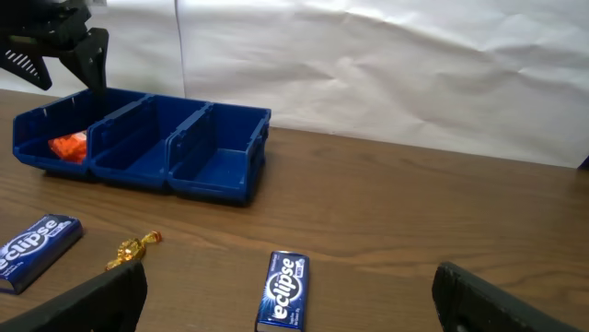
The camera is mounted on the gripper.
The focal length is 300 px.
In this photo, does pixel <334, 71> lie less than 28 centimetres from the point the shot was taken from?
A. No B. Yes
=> A. No
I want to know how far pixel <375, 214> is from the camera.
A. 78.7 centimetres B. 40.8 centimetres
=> B. 40.8 centimetres
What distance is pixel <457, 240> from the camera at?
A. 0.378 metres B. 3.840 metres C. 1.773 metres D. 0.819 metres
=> A. 0.378 metres
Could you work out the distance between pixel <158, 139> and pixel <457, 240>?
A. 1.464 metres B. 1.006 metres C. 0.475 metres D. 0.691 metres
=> C. 0.475 metres
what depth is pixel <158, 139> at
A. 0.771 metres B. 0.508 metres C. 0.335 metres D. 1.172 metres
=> B. 0.508 metres
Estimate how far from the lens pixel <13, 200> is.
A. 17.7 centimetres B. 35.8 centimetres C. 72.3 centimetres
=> B. 35.8 centimetres
